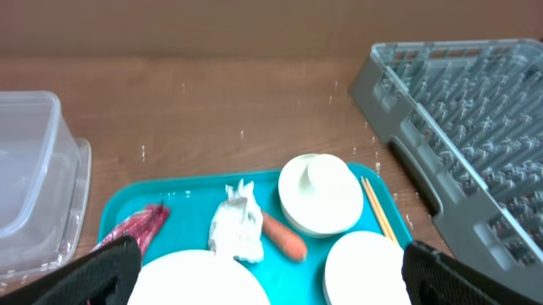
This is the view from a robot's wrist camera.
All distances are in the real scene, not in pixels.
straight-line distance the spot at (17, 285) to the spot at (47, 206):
9.6 cm
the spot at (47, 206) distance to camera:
29.4 cm
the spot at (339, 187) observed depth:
34.2 cm
